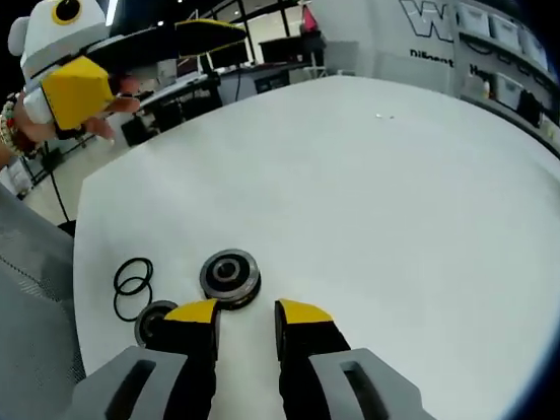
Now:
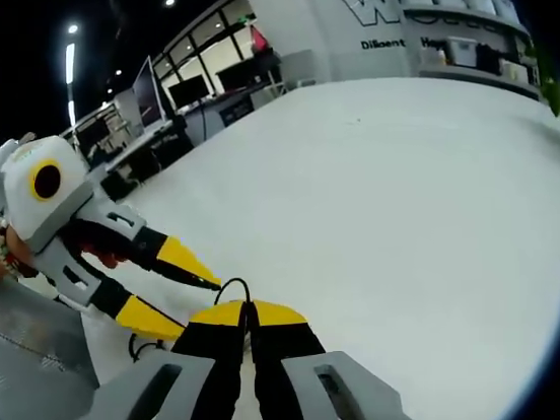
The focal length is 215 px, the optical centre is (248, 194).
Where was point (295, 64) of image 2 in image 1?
[340, 52]
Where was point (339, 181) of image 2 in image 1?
[360, 167]
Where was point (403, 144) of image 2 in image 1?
[429, 152]
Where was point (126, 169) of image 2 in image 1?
[149, 118]
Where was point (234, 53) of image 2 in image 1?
[281, 28]
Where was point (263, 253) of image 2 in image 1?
[270, 215]
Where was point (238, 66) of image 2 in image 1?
[283, 41]
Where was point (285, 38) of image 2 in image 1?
[335, 25]
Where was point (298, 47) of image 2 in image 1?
[347, 37]
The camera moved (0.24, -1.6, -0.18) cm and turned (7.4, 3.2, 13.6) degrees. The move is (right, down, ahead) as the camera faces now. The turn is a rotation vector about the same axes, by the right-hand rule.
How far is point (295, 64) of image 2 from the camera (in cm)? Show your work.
Match in image 1: (340, 52)
Lens distortion: too large to triangulate
Depth ≈ 195.6 cm
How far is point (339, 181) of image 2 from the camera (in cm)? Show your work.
Match in image 1: (360, 167)
Lens distortion: too large to triangulate
Depth ≈ 25.6 cm
